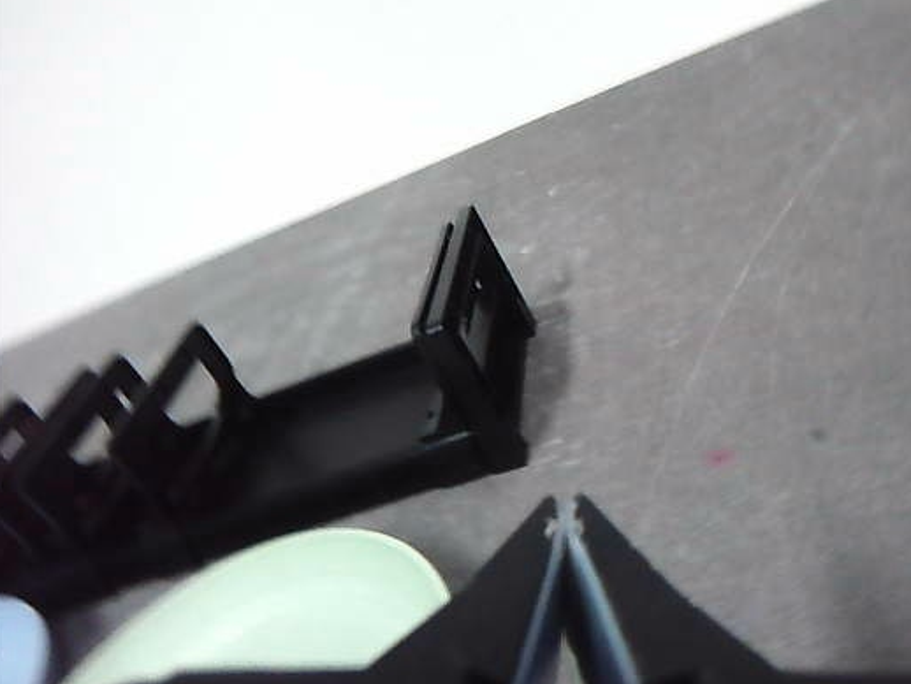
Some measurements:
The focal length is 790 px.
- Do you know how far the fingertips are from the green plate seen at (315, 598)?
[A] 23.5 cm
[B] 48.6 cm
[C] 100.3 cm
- [A] 23.5 cm
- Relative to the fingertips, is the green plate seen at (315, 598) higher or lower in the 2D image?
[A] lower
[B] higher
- [A] lower
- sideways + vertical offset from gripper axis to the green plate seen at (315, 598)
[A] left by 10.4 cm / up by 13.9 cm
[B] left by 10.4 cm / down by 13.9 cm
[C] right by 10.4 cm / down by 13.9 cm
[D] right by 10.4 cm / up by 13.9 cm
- [B] left by 10.4 cm / down by 13.9 cm
